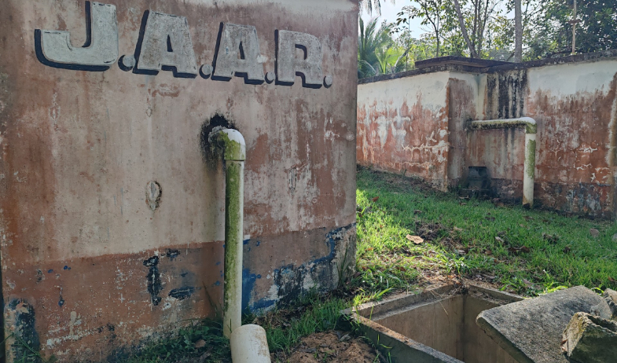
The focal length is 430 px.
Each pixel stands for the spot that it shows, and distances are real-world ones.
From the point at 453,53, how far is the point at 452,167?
7112mm

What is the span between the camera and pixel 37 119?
2.77 metres

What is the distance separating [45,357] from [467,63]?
850 centimetres

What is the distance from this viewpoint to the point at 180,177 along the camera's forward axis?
10.8 feet

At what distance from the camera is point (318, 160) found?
403cm

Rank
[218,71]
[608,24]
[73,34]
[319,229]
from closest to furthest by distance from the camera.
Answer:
[73,34], [218,71], [319,229], [608,24]

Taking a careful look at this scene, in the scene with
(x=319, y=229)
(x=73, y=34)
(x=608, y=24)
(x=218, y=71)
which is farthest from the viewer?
(x=608, y=24)

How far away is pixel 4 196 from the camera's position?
270 centimetres

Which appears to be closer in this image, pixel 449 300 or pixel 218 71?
pixel 218 71

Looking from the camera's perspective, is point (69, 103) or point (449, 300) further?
point (449, 300)

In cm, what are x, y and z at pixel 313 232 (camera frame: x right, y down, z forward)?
(4, 48, 406)

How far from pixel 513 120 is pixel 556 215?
1.94m

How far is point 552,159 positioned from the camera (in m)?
8.06

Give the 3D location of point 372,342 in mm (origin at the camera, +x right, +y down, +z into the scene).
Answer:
(525, 1308, 3531)

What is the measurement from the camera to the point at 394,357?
340 cm

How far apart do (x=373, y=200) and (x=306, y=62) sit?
4097mm

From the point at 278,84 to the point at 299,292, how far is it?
1.88m

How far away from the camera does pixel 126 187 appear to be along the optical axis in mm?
3078

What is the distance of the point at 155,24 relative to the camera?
313 centimetres

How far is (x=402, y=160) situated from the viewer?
1008 centimetres

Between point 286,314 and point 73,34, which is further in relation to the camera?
point 286,314

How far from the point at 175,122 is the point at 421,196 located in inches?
251

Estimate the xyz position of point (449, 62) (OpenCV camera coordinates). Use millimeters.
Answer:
(2825, -2391, 8711)
